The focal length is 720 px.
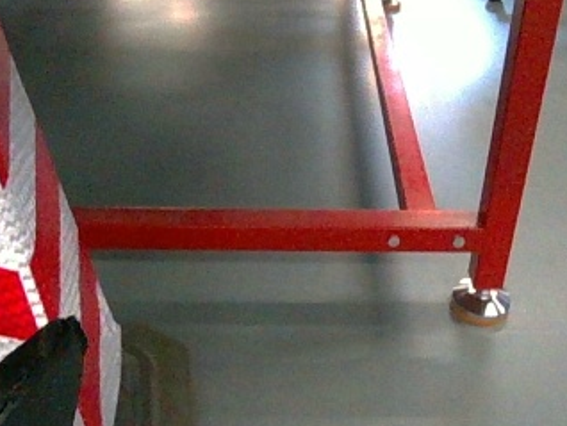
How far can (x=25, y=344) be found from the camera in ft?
0.298

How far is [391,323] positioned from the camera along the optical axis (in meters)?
0.963

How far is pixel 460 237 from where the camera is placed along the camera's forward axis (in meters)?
0.887

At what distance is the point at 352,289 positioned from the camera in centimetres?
102.3

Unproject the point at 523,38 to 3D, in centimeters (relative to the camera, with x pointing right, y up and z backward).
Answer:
(25.0, 18.3, -73.0)

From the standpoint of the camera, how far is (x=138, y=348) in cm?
87.1

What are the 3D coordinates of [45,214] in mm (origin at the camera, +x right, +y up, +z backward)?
(-198, -1, -601)

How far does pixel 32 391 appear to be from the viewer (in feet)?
0.270

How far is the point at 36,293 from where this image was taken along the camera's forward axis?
1.858 feet

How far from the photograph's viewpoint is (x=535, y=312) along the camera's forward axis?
0.974 metres

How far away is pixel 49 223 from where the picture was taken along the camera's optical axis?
0.603m

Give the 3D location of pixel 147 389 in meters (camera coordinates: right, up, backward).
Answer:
(-0.155, -0.200, -0.825)
